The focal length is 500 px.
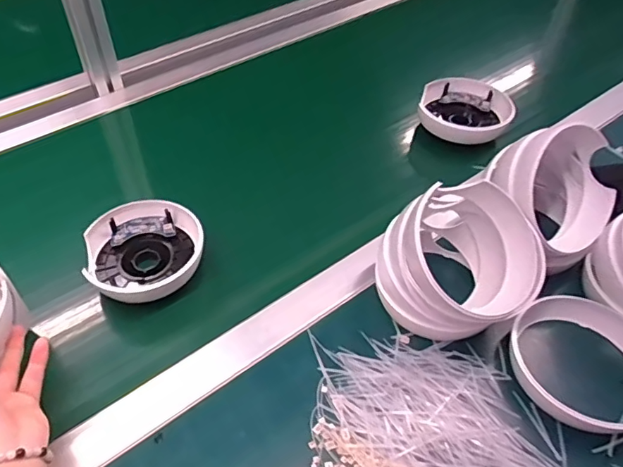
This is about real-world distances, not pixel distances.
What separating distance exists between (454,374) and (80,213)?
1.730ft

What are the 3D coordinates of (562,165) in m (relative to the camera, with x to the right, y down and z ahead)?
(0.253, -0.070, 0.526)

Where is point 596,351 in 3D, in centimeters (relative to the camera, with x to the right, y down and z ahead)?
(25.9, 10.8, 47.8)

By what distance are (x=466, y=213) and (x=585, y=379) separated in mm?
178

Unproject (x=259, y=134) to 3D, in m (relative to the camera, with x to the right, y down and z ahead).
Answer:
(-0.097, -0.183, 0.905)

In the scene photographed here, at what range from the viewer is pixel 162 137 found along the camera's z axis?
0.96 metres

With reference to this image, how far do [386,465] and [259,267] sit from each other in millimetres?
656

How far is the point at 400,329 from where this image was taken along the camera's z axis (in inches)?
18.27

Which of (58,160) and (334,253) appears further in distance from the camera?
(334,253)

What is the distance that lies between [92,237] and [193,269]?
4.35 inches

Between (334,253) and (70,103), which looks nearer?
(70,103)

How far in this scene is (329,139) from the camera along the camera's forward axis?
2.782 feet

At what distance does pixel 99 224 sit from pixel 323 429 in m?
0.29

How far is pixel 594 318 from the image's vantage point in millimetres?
476

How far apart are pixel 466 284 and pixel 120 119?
1.815 feet

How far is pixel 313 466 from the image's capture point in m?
0.38

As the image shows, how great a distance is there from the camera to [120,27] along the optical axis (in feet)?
5.44

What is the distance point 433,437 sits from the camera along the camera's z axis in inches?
15.51

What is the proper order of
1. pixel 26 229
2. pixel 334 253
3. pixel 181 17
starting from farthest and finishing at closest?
pixel 181 17, pixel 334 253, pixel 26 229

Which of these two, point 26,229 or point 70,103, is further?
point 70,103

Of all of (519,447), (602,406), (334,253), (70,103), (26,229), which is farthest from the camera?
(334,253)

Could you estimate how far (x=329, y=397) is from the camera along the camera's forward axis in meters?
0.41

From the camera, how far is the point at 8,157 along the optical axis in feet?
2.04
